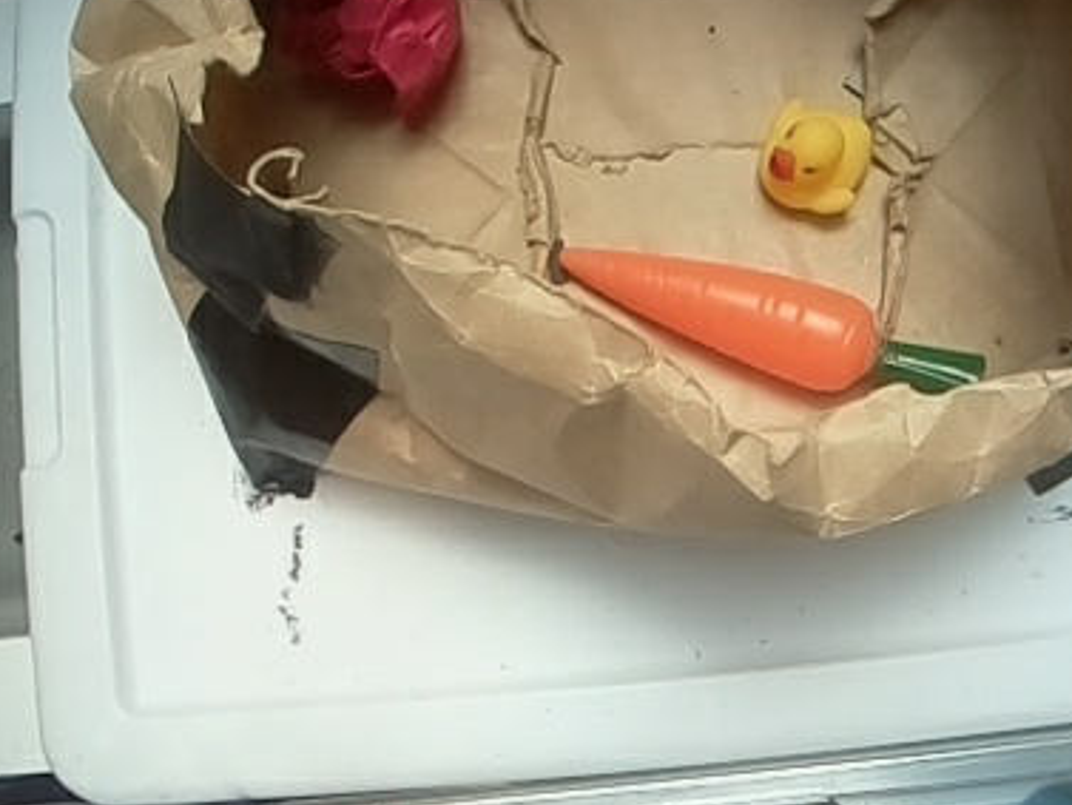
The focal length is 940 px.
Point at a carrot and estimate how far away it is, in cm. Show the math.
Location: (808, 334)
Edge pixels: (753, 365), (782, 276)
Size in pixels = sqrt((782 - 753)^2 + (365 - 276)^2) = 94 px
Real size: about 2.7 cm
Depth = focal length * real size / size in pixels = 940 * 2.7 / 94 = 27.0 cm
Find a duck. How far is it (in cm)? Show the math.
Location: (814, 155)
Edge pixels: (801, 208), (828, 112)
Size in pixels = sqrt((828 - 801)^2 + (208 - 112)^2) = 100 px
Real size: about 2.8 cm
Depth = focal length * real size / size in pixels = 940 * 2.8 / 100 = 26.3 cm
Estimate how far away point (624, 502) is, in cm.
19.0
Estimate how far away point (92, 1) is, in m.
0.19
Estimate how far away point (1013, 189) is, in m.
0.28
